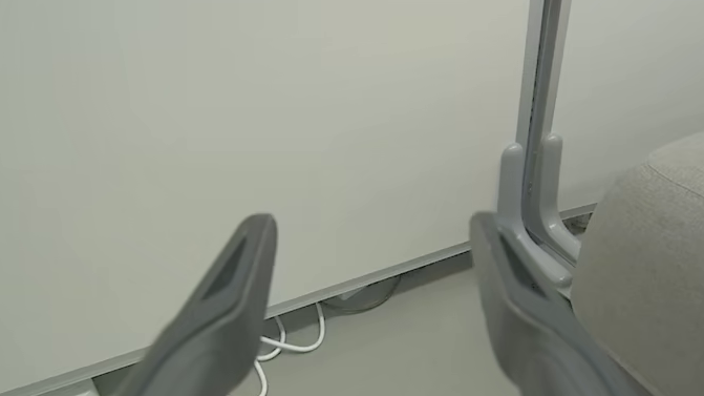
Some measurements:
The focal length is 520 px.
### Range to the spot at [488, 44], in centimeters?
It's 69.8 centimeters away.

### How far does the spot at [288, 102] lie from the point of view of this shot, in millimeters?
It's about 626 millimeters away.

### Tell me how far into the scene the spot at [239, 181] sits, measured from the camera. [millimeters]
It's roughly 648 millimeters from the lens.

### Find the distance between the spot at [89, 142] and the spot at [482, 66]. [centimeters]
About 50.2 centimeters apart.

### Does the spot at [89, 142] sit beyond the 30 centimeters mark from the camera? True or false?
true

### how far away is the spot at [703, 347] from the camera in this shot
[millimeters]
Approximately 449 millimeters.

